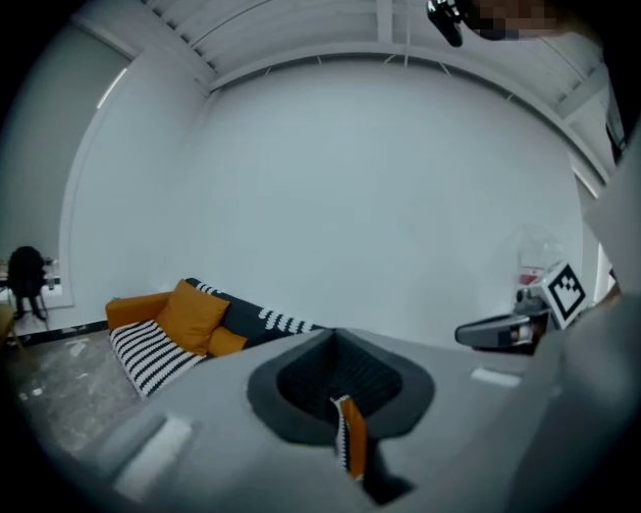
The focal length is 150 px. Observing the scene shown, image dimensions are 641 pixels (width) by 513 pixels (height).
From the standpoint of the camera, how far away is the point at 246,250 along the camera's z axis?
0.88 metres

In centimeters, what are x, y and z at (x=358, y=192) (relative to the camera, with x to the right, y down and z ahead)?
(19.5, -33.3, 75.1)

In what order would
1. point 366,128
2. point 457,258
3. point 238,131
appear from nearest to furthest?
point 457,258
point 366,128
point 238,131

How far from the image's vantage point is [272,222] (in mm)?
848

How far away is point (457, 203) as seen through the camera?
0.63 m

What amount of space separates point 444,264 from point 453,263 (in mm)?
57

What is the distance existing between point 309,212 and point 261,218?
0.968ft

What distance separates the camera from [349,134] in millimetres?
759

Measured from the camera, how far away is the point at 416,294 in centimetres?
67.5

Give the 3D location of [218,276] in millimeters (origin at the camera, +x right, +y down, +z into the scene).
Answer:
(-684, 135, 927)

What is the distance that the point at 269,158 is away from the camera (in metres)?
0.86

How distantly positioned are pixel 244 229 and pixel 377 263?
79.3 centimetres

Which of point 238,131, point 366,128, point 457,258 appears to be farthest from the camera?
point 238,131

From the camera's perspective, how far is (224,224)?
920 millimetres

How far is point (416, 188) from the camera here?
2.240 feet

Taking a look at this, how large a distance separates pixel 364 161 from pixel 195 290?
1317 millimetres

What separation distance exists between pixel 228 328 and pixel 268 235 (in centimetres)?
59.7

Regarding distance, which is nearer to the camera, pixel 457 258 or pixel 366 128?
pixel 457 258

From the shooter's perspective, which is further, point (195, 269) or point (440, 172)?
point (195, 269)

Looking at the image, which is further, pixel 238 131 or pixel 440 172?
pixel 238 131

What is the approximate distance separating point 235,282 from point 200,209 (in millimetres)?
647

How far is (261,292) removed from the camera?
2.804 feet

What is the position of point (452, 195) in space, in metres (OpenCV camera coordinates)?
(0.713, -0.328, 0.634)
